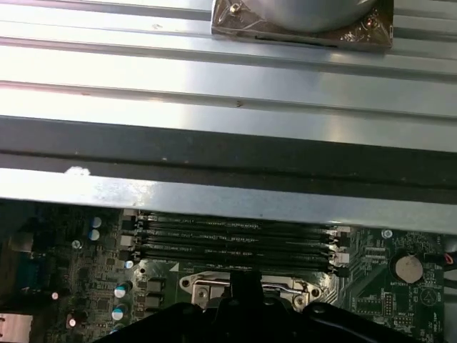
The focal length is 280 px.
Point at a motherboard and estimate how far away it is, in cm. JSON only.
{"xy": [105, 268], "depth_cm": 20.4}
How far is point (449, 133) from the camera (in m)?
0.241
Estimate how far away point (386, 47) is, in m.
0.244
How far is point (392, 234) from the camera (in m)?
0.209
